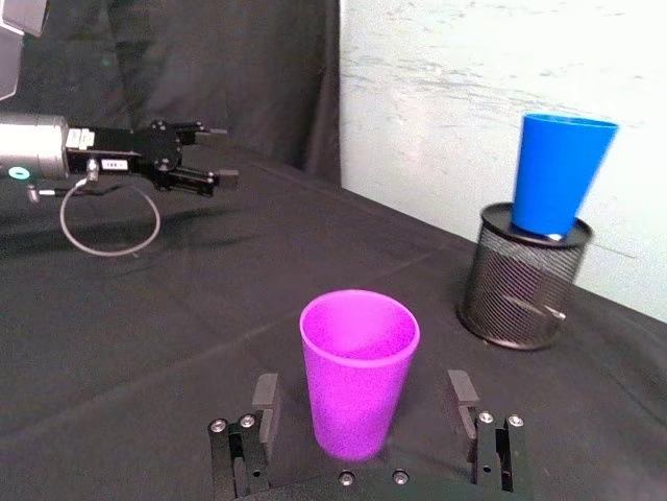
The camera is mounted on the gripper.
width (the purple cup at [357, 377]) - 0.05 m
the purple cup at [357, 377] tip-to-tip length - 0.09 m
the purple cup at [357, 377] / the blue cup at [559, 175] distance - 0.21 m
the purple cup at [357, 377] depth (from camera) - 0.19 m
